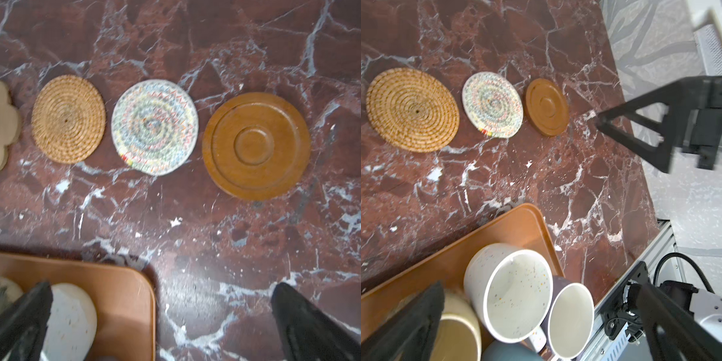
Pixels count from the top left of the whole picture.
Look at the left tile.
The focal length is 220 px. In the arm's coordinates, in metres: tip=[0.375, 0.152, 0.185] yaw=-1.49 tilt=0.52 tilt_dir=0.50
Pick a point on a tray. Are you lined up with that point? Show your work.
Tray: at (121, 294)
Going straight down, the gripper lands at: (189, 210)
Offset right in the picture ~ -0.086 m
Offset up in the picture ~ -0.101 m
Picture right, in the arm's axes = (cos(yaw), sin(yaw)) = (cos(-1.49), sin(-1.49)) = (0.081, -0.997)
Picture up, in the arm's axes = (-sin(yaw), cos(yaw)) = (0.997, 0.081)
Move = offset right * picture right + offset up * picture up = -0.086 * (0.081, -0.997) + (-0.101) * (0.997, 0.081) = (-0.108, 0.078) m
New position = tip + move = (0.375, 0.152) + (-0.108, 0.078) = (0.267, 0.230) m
Distance to move = sqrt((-0.108)**2 + 0.078**2) = 0.133 m
Lined up (within 0.02 m)? 0.133 >= 0.02, so no
